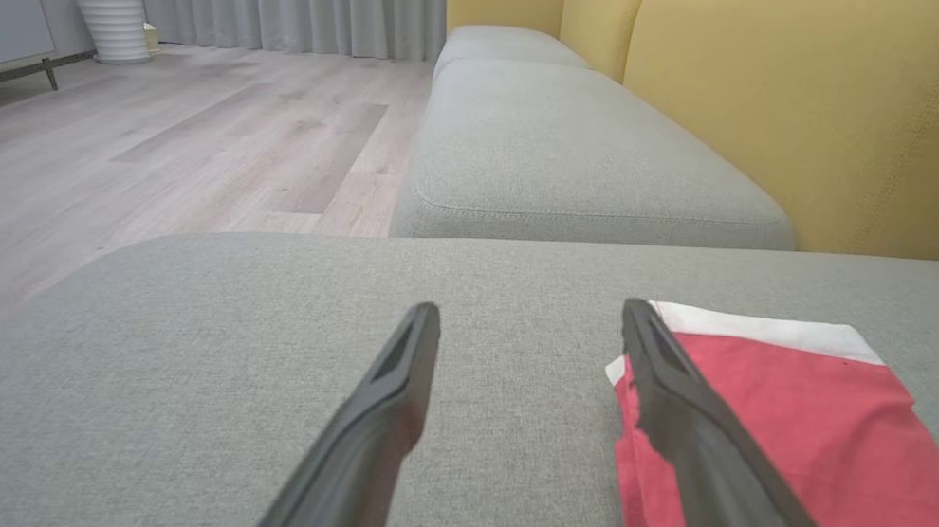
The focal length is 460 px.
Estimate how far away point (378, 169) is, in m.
1.530
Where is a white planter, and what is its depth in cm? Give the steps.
Location: (112, 9)
Edges: (88, 29), (143, 21)
Apparent span = √((143 - 88)² + (29 - 21)²) = 56 px
Physical span ≈ 29.1 cm
Distance = focal length × physical span / apparent span = 460 × 29.1 / 56 = 239.0 cm
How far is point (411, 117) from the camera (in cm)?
211.8
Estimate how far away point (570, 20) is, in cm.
231.0
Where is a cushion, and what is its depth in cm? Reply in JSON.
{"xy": [550, 161], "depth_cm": 65.4}
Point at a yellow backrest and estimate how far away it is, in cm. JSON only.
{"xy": [895, 82], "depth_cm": 54.8}
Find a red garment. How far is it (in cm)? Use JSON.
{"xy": [819, 405], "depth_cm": 20.0}
